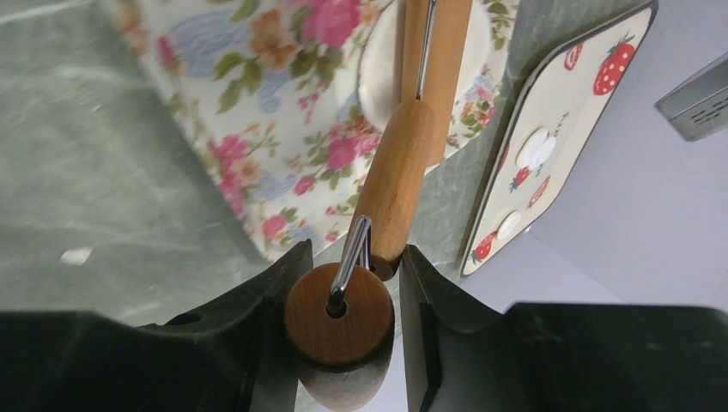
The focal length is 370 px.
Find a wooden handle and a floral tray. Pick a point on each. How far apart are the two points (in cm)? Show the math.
Wooden handle: pixel (392, 184), depth ≈ 15.0 cm
Floral tray: pixel (249, 62), depth ≈ 15.7 cm
Gap across the image ≈ 8.0 cm
Depth gap = 15.7 - 15.0 = 0.7 cm
Total distance = sqrt(gap across the image^2 + depth gap^2) = sqrt(8.0^2 + 0.7^2) = 8.0 cm
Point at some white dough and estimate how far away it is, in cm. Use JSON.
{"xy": [378, 93], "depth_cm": 22.0}
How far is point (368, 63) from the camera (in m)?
0.201
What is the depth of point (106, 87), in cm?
13.0
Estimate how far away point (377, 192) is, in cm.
14.8
